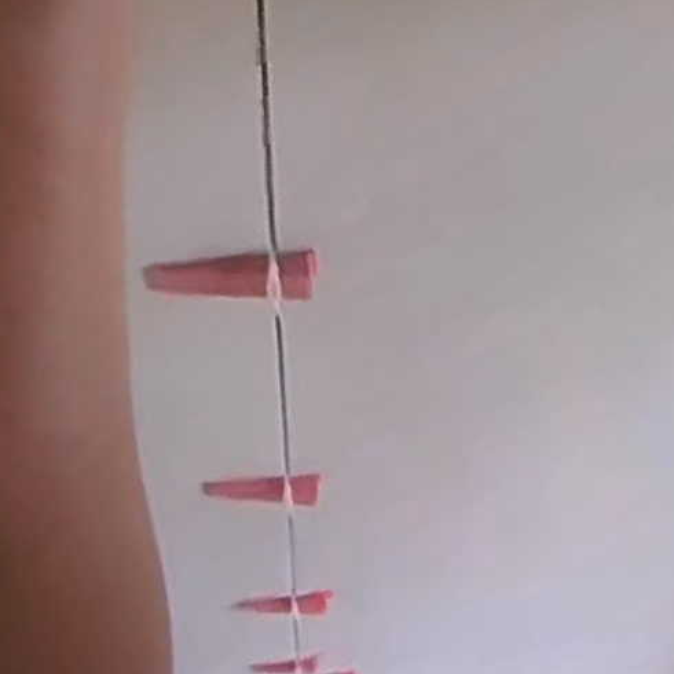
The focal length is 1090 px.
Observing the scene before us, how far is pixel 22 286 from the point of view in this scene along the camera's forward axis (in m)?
0.18

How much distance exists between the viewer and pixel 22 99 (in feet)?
0.56

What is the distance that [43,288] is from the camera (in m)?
0.18

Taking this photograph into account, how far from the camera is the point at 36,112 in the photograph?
17.2 centimetres

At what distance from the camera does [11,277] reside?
18.0cm

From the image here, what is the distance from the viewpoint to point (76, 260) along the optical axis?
19.2cm

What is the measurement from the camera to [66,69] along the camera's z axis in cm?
17.4
